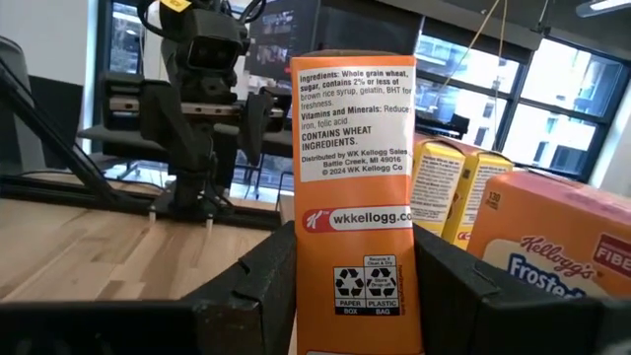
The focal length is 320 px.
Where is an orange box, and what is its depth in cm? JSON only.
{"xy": [353, 90], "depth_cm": 9.2}
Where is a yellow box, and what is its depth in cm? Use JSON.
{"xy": [439, 157], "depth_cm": 23.1}
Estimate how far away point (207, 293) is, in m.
0.061
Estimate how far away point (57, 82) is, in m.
2.902
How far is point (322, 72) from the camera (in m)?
0.094
